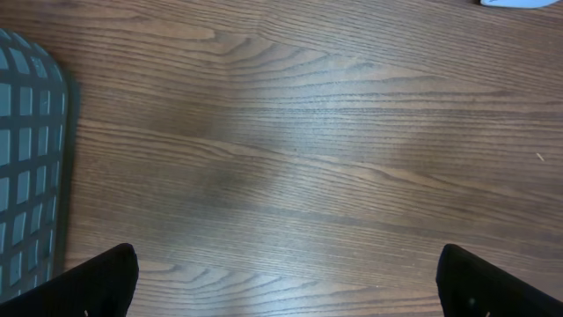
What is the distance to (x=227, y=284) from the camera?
367mm

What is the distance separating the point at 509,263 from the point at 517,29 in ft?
1.02

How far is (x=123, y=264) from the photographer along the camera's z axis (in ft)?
0.29

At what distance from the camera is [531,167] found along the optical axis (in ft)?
1.24

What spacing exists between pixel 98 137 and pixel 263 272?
0.26 meters

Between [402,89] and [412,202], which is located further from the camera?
[412,202]

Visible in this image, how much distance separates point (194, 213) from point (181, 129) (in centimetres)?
10.2

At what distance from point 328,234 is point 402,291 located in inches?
5.36

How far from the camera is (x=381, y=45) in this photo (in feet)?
1.10

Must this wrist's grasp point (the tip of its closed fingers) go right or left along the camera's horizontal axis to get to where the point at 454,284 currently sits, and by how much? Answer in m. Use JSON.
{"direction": "right", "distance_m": 0.049}

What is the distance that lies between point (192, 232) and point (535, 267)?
18.72 inches

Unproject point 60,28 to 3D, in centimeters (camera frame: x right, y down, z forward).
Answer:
(-24.2, -14.2, 30.7)

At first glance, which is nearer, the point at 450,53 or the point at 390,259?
the point at 450,53

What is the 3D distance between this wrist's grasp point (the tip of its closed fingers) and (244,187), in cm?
25.8

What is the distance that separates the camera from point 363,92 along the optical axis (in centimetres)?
34.3

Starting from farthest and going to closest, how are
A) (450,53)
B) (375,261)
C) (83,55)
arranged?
(375,261) → (450,53) → (83,55)

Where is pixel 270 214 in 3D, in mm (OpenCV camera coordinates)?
(-15, 68, 357)

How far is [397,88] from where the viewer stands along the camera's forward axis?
34.6 centimetres

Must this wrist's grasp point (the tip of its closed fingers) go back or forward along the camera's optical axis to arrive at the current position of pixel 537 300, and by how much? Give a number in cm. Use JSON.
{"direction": "back", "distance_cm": 3.2}

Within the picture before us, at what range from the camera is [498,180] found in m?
0.38

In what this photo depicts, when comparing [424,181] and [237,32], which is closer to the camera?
[237,32]

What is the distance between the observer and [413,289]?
39.0cm

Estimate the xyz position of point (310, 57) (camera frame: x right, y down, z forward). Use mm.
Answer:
(33, -118, 332)

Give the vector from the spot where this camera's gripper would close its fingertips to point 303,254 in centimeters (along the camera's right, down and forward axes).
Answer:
(2.7, 8.8, 27.4)

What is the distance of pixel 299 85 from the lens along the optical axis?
336mm

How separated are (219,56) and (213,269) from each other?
26.1 centimetres

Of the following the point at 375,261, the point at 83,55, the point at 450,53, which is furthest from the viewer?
the point at 375,261
